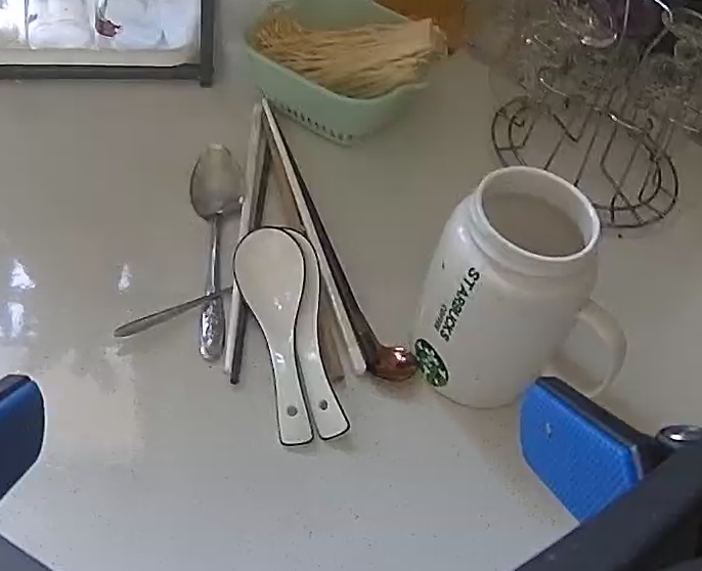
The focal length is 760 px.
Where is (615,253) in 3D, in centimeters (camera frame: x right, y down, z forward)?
(20.1, -2.1, 56.1)

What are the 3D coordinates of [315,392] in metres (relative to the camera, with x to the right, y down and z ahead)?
(-0.020, 0.061, 0.437)

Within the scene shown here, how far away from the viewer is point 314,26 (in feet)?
2.049

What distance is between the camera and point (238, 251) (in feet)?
1.570

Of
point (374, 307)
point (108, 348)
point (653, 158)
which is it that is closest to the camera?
point (108, 348)

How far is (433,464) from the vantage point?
0.428m

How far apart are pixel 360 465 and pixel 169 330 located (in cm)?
14.2

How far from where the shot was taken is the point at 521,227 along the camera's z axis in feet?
1.391

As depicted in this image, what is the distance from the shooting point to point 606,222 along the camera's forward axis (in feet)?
1.883

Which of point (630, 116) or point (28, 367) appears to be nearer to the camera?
point (28, 367)

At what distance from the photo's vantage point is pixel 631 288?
1.770 feet

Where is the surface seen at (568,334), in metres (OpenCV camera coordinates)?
(0.120, 0.028, 0.412)

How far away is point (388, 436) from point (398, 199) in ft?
0.647

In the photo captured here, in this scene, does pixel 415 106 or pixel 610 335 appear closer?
pixel 610 335

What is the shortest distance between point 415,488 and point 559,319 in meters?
0.121

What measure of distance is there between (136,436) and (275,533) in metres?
0.095

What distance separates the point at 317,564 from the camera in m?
0.380

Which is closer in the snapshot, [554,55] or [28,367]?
[28,367]

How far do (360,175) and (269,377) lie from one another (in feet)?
0.637

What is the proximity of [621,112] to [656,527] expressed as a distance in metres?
0.604

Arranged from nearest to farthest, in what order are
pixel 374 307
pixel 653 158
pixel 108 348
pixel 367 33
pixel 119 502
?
pixel 119 502 → pixel 108 348 → pixel 374 307 → pixel 367 33 → pixel 653 158

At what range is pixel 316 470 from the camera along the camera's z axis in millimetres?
415

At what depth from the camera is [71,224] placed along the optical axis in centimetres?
50.1
